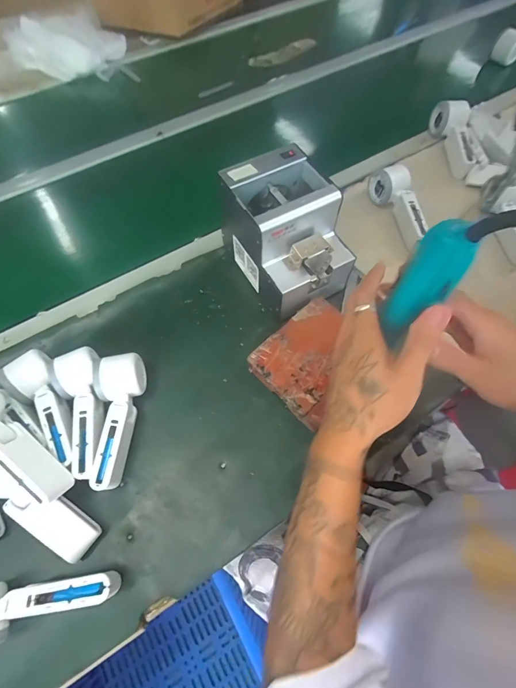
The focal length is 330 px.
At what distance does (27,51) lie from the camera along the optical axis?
0.84 m

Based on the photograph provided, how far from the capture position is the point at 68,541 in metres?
0.36

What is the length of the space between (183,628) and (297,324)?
98.9 centimetres

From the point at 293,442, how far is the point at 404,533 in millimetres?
199

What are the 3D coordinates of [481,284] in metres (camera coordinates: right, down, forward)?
(0.368, -0.098, 0.542)

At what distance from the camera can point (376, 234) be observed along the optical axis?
0.60m

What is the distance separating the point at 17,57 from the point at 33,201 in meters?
0.48

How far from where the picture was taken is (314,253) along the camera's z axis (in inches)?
17.43

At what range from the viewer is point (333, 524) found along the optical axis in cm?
27.4

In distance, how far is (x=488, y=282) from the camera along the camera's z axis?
1.769 ft

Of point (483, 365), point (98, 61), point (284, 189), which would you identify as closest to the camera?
point (483, 365)

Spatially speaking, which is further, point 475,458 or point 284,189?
point 475,458

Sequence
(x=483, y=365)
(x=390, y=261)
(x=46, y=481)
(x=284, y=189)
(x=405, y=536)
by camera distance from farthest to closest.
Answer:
(x=390, y=261) → (x=284, y=189) → (x=405, y=536) → (x=46, y=481) → (x=483, y=365)

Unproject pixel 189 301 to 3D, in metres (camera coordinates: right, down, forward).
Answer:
(-0.110, -0.069, 0.527)

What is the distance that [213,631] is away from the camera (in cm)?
92.3

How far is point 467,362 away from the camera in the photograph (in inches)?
11.03

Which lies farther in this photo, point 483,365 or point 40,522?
point 40,522

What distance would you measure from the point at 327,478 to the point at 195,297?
35.2cm

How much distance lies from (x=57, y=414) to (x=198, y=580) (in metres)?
0.26

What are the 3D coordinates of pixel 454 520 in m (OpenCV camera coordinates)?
(0.232, 0.209, 0.388)

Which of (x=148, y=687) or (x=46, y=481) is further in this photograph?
(x=148, y=687)

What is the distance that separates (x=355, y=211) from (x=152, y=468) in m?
0.55

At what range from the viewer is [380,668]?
25.8 cm
